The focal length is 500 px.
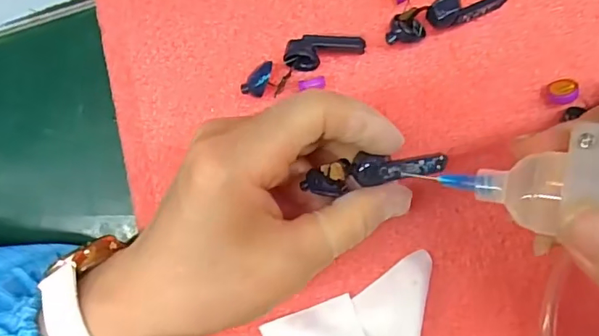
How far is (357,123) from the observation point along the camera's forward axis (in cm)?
17.7

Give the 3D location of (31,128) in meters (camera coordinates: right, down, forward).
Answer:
(-0.132, -0.019, 0.248)

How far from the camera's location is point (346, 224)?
0.18 meters

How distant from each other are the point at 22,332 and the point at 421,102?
185 mm

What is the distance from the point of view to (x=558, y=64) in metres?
0.22

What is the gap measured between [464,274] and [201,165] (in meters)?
0.13

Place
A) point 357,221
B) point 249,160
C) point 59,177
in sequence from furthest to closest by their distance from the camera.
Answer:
point 59,177 → point 357,221 → point 249,160

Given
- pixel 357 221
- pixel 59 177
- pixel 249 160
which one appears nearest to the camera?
pixel 249 160

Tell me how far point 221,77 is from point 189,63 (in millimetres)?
16

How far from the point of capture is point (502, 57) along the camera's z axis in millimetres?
222

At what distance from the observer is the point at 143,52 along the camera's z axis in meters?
0.23

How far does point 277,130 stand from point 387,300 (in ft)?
0.33

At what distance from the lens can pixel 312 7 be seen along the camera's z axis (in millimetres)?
227

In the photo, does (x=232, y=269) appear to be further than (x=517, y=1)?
No

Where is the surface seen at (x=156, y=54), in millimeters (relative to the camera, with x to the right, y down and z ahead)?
(-67, -53, 234)

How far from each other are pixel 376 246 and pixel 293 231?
6.4cm

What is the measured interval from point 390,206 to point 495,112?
0.236ft

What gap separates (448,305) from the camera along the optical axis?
0.22m

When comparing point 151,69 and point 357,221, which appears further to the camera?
point 151,69

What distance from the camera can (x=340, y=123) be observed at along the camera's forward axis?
0.573 ft

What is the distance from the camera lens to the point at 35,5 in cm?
25.1

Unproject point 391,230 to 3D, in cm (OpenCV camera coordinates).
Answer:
(4.1, 2.8, 22.5)

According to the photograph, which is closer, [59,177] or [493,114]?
[493,114]
